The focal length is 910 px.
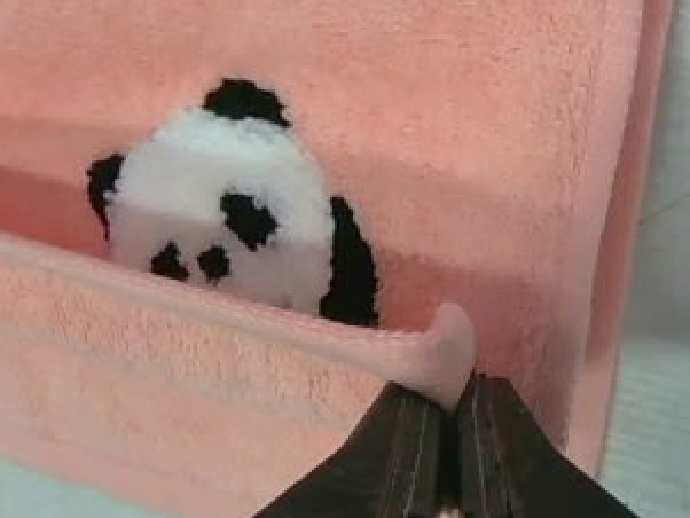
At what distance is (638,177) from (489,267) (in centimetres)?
2.9

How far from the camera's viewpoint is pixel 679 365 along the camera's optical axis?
0.163 meters

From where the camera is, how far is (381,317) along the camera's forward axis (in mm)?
166

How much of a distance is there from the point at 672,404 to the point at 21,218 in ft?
0.472

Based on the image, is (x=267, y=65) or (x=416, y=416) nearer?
(x=416, y=416)

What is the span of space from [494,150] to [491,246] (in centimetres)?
1.6

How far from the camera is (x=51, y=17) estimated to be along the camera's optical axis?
0.605 feet

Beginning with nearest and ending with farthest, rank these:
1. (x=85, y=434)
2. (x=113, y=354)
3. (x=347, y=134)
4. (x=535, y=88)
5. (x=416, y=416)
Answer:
(x=416, y=416), (x=535, y=88), (x=347, y=134), (x=113, y=354), (x=85, y=434)

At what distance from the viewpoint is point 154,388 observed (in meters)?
0.182

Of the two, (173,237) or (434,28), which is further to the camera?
(173,237)

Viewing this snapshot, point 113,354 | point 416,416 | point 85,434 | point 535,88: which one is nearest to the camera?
point 416,416

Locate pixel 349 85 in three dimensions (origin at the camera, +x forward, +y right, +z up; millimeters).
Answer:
(157, 1, 30)

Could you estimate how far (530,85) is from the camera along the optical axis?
0.456 ft

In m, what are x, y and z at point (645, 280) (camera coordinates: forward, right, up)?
(0.159, 0.055, -0.004)

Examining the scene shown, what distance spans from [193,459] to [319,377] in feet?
0.173

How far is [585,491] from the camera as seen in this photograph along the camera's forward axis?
0.289 feet

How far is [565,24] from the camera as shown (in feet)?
0.436

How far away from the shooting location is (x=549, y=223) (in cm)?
14.4

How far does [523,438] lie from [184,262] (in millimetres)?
99

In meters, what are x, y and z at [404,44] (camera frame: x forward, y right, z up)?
(0.149, 0.010, 0.035)

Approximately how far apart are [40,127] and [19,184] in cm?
1.5

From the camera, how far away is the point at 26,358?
7.94 inches

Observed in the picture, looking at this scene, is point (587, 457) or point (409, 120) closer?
point (409, 120)
